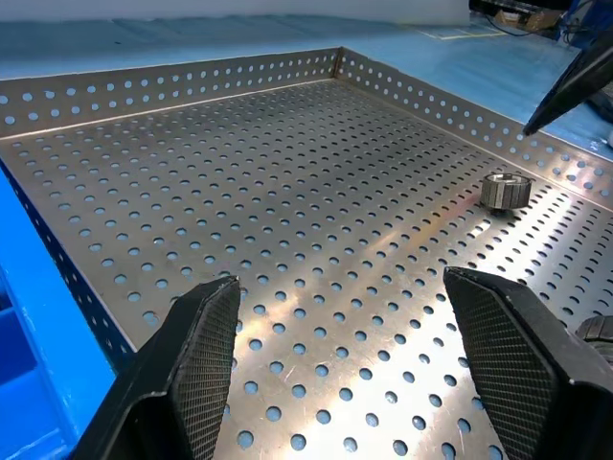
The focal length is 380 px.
Is the distance from the camera to the surface at (111,197) smaller than the distance from the camera to the surface at (18,427)? -> No
Please estimate how far the surface at (450,438) lies from the surface at (330,186). Roughly is fine. -> 0.19 m
Range to the surface at (450,438)? Roughly is fine. -> 0.16 m
Looking at this photo, what's the depth of the surface at (460,157)? Roughly is fine. -> 0.38 m
is the camera less than 0.26 m away from the surface at (539,149) -> No
